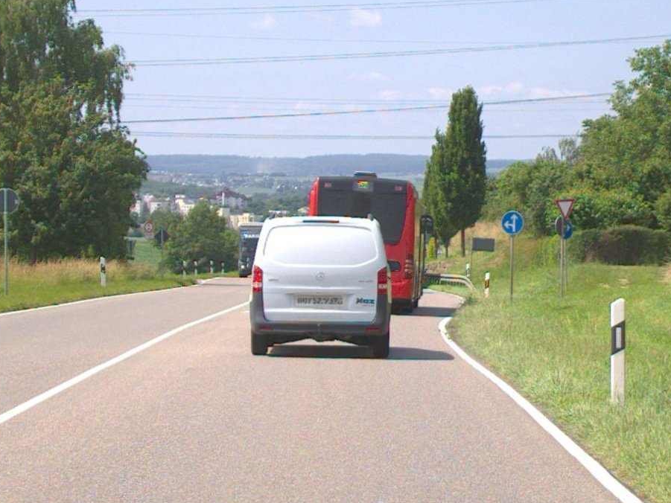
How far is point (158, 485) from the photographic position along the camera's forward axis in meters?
15.5

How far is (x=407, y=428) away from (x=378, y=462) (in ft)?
10.7

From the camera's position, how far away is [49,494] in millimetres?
14852

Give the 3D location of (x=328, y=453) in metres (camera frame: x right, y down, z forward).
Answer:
(-0.05, 1.43, 18.17)

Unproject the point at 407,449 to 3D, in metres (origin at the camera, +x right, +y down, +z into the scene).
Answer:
(0.53, 1.43, 18.59)

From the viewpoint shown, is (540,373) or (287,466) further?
(540,373)

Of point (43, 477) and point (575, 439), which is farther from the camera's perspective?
point (575, 439)

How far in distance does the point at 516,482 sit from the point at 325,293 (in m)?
16.7

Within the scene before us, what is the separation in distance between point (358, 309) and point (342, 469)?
52.8 ft

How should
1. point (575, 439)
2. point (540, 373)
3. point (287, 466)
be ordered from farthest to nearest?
1. point (540, 373)
2. point (575, 439)
3. point (287, 466)

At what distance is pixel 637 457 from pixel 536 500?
2.32 m

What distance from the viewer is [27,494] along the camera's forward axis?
14789 millimetres

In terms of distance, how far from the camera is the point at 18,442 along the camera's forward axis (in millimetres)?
18467

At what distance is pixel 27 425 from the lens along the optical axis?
2010cm

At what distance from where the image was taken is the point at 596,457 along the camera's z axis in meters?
18.2

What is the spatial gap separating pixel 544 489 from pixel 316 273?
17.3 meters

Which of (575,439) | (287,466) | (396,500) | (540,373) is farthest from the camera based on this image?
(540,373)

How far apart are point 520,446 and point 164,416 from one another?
3.63 metres

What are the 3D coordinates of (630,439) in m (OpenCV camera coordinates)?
(2.12, 1.34, 18.32)

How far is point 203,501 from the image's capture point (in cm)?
1466

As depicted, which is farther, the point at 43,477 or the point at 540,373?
the point at 540,373

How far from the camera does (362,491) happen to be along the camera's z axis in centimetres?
1534

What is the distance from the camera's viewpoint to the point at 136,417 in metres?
21.3
